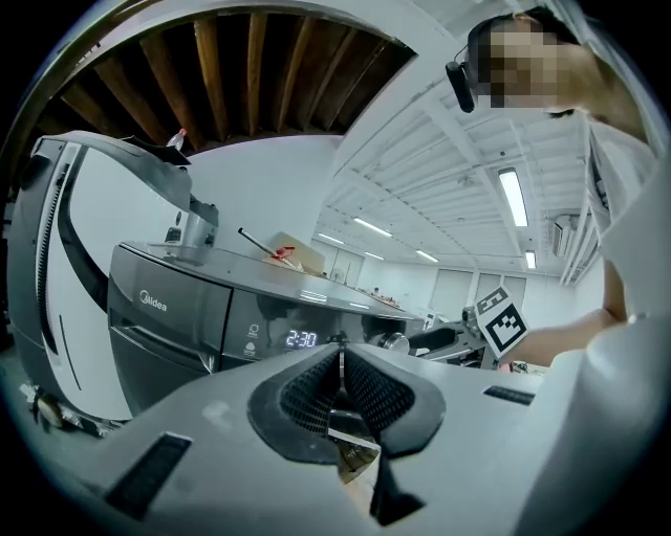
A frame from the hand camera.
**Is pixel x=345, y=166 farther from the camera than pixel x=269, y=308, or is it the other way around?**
pixel x=345, y=166

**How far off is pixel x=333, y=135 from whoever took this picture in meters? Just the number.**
1.51

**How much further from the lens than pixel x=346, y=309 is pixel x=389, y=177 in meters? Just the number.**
1.96

